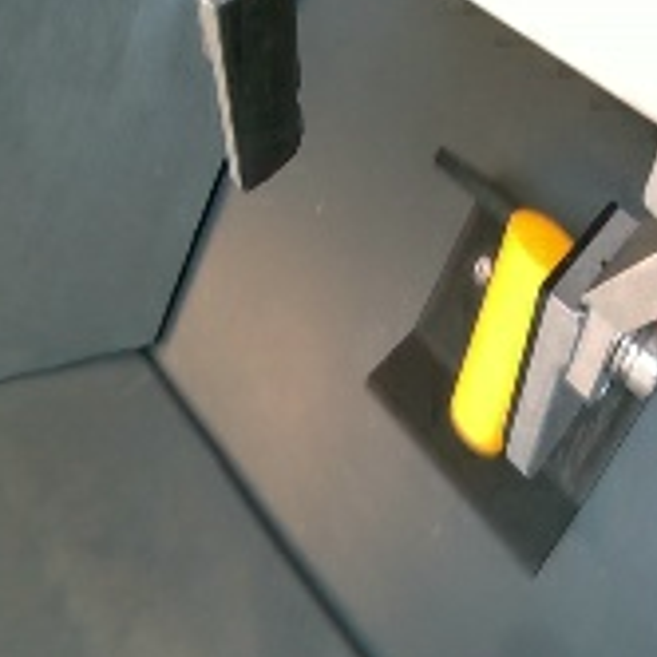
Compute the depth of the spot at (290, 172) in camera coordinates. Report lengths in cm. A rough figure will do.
42 centimeters
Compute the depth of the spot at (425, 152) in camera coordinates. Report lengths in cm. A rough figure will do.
37 centimeters
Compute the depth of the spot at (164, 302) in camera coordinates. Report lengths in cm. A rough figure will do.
47 centimeters
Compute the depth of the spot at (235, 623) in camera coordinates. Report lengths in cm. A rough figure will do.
39 centimeters
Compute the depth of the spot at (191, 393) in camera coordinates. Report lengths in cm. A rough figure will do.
47 centimeters
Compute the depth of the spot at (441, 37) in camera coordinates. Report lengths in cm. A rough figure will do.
36 centimeters
